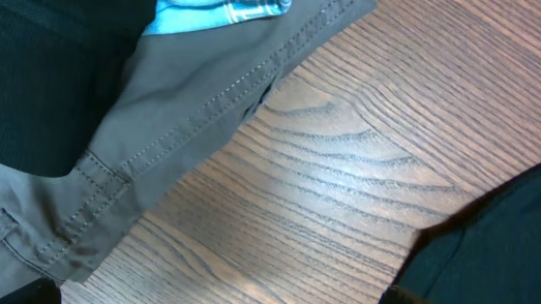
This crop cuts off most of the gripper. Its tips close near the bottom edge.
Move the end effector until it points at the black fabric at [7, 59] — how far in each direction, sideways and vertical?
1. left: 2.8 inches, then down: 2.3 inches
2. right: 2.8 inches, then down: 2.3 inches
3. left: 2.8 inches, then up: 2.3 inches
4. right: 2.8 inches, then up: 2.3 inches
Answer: 3.
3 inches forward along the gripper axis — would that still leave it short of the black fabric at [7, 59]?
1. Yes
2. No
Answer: 2.
